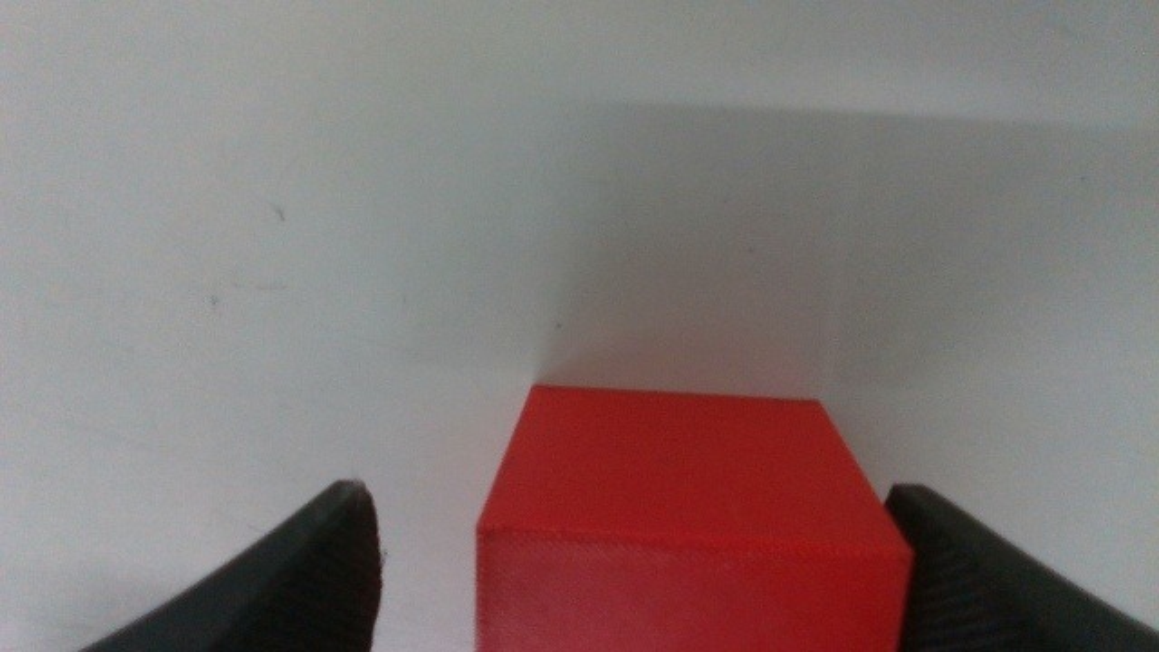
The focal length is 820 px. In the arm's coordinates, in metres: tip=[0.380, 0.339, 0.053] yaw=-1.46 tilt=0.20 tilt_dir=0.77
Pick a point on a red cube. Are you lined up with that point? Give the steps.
Red cube: at (689, 517)
Spot straight below the gripper: (626, 543)
Gap right in the picture ~ 0.008 m
Gap up in the picture ~ 0.011 m
Picture right, in the arm's axes = (cos(yaw), sin(yaw)) = (cos(-1.46), sin(-1.46)) = (0.111, -0.994)
Picture up, in the arm's axes = (-sin(yaw), cos(yaw)) = (0.994, 0.111)
Move = gap right * picture right + gap up * picture up = 0.008 * (0.111, -0.994) + 0.011 * (0.994, 0.111) = (0.012, -0.007) m
Goal = tip + move = (0.380, 0.339) + (0.012, -0.007) = (0.392, 0.332) m
Distance to move = sqrt(0.012**2 + (-0.007)**2) = 0.014 m
Lined up (within 0.02 m)? 0.014 < 0.02, so yes
